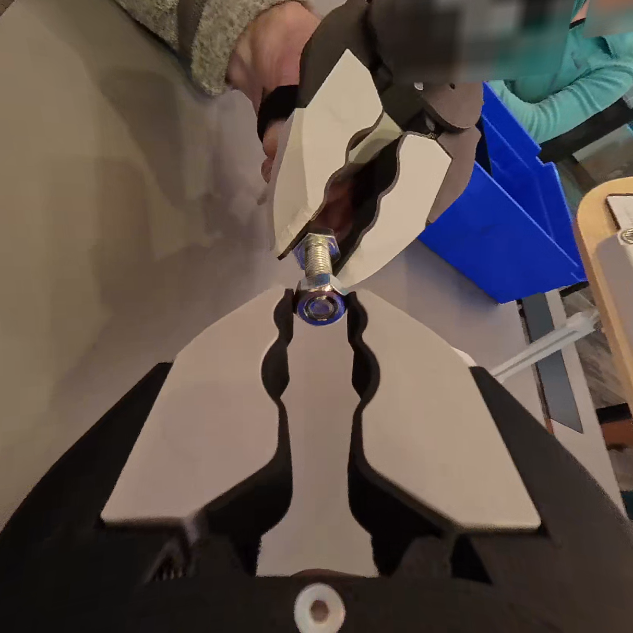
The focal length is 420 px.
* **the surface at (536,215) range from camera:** 56 cm
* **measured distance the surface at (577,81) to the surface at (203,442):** 152 cm
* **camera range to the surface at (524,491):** 7 cm
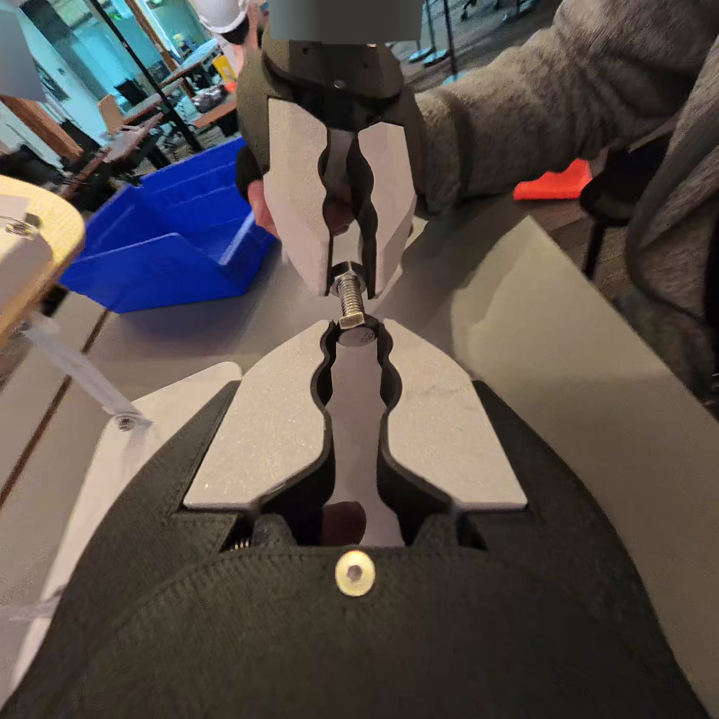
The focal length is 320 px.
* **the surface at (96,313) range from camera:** 53 cm
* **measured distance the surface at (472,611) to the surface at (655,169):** 41 cm
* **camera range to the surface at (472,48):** 279 cm
